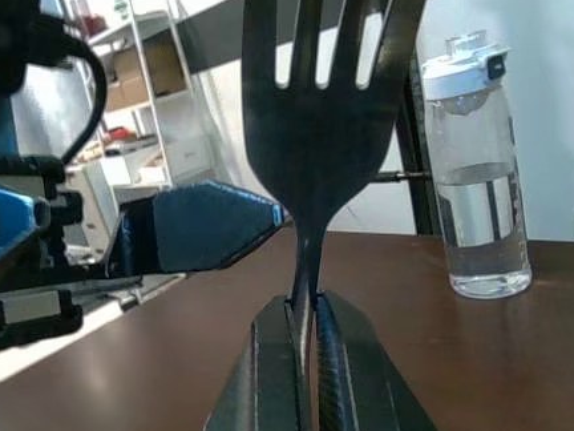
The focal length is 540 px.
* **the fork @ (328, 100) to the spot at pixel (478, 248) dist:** 40.1 cm
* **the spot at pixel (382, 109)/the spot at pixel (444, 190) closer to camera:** The spot at pixel (382, 109)
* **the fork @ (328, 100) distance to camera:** 11.3 cm
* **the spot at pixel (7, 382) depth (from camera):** 62.1 cm
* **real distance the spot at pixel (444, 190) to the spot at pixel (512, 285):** 10.5 cm
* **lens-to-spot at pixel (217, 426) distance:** 7.3 cm
